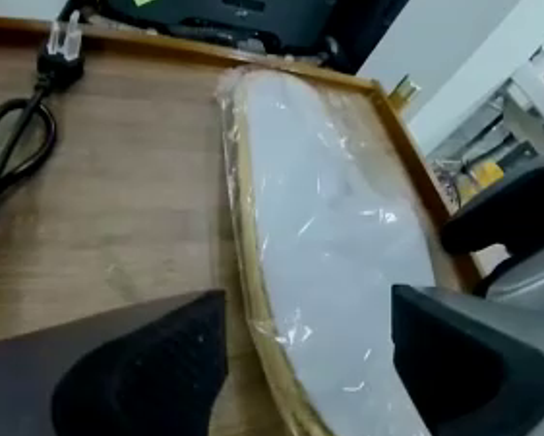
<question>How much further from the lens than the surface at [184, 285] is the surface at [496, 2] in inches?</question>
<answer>7.6 inches.</answer>
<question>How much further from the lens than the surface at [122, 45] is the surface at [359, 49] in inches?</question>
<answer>26.6 inches.</answer>
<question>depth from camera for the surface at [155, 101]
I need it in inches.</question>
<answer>7.6 inches.</answer>
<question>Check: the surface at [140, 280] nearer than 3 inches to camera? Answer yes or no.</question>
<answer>No.</answer>
